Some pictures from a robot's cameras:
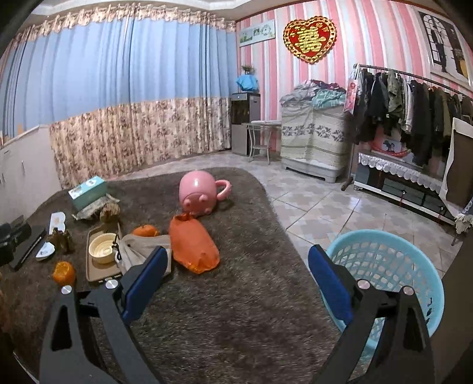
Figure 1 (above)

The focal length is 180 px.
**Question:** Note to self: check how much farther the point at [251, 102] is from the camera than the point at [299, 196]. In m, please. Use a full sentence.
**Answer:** How much farther the point at [251, 102] is than the point at [299, 196] from the camera: 1.04 metres.

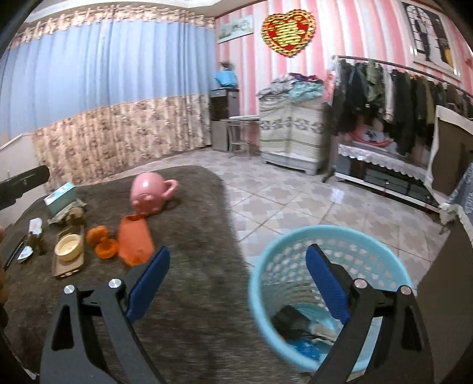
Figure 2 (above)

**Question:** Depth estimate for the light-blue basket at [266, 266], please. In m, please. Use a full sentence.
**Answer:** The distance between the lens and the light-blue basket at [266, 266] is 0.23 metres.

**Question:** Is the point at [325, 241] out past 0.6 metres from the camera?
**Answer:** No

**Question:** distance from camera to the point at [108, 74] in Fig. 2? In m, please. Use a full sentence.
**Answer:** The depth of the point at [108, 74] in Fig. 2 is 1.57 metres.

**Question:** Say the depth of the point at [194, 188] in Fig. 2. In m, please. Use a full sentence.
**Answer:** The camera sees the point at [194, 188] in Fig. 2 at a depth of 0.43 metres.

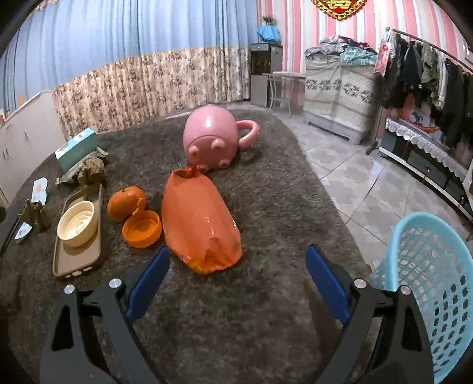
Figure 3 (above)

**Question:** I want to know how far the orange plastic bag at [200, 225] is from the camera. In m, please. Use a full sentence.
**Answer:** The distance between the lens and the orange plastic bag at [200, 225] is 0.15 metres.

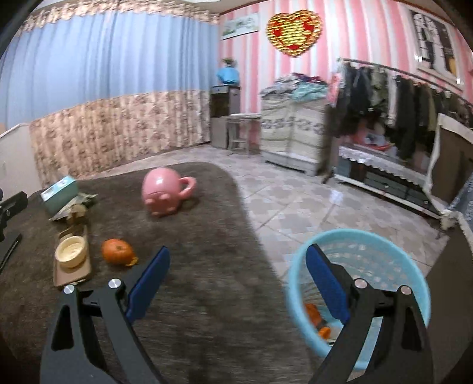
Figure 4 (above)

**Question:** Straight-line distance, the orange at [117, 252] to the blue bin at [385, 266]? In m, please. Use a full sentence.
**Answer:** The blue bin at [385, 266] lies at a distance from the orange at [117, 252] of about 0.45 metres.

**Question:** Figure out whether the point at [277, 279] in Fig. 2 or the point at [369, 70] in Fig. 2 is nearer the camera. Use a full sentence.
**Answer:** In the depth comparison of the point at [369, 70] in Fig. 2 and the point at [277, 279] in Fig. 2, the closer one is the point at [277, 279] in Fig. 2.

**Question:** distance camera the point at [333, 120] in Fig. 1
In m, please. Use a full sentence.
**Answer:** Looking through the camera, the point at [333, 120] in Fig. 1 is about 1.57 metres away.

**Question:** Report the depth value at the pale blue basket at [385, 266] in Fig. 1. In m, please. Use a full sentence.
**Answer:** The camera is separated from the pale blue basket at [385, 266] in Fig. 1 by 0.26 metres.

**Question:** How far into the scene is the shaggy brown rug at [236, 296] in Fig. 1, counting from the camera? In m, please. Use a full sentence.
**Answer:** The camera depth at the shaggy brown rug at [236, 296] in Fig. 1 is 0.18 metres.

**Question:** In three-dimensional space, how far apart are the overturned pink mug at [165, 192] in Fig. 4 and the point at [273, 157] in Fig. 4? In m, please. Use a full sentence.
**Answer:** The overturned pink mug at [165, 192] in Fig. 4 and the point at [273, 157] in Fig. 4 are 1.94 metres apart.

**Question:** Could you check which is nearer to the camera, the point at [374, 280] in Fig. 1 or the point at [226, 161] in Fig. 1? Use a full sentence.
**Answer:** Between the point at [374, 280] in Fig. 1 and the point at [226, 161] in Fig. 1, the one more in the foreground is the point at [374, 280] in Fig. 1.

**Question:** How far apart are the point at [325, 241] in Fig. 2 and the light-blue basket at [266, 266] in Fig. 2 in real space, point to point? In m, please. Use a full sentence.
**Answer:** As the crow flies, the point at [325, 241] in Fig. 2 to the light-blue basket at [266, 266] in Fig. 2 is 0.14 metres.

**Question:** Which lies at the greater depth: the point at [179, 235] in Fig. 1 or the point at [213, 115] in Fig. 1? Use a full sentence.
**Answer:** Between the point at [179, 235] in Fig. 1 and the point at [213, 115] in Fig. 1, the more distant from the lens is the point at [213, 115] in Fig. 1.

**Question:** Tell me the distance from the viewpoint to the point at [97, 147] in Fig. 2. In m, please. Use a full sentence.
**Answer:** The camera is separated from the point at [97, 147] in Fig. 2 by 1.83 metres.

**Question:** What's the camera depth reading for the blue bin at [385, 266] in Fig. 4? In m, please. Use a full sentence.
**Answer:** The estimated depth of the blue bin at [385, 266] in Fig. 4 from the camera is 0.24 metres.

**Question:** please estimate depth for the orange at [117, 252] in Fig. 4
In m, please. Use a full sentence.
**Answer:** In camera coordinates, the orange at [117, 252] in Fig. 4 has a depth of 0.20 metres.

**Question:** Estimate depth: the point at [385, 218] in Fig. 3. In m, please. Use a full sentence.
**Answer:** Looking through the camera, the point at [385, 218] in Fig. 3 is about 0.78 metres away.

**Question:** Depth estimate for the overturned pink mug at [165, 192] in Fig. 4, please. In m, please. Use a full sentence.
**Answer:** The z-distance from the camera to the overturned pink mug at [165, 192] in Fig. 4 is 0.29 metres.

